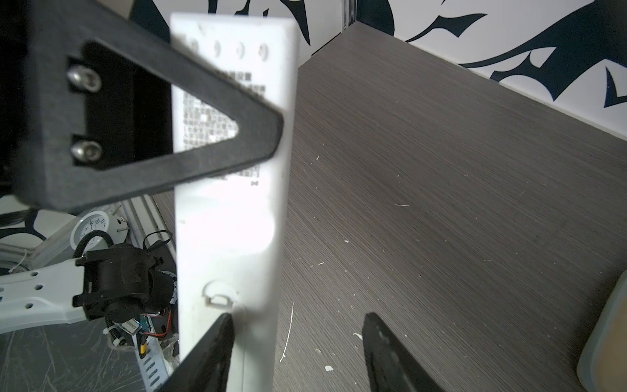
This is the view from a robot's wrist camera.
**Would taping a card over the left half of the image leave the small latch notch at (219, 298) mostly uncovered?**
No

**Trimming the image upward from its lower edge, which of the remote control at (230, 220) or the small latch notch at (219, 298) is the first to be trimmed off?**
The small latch notch

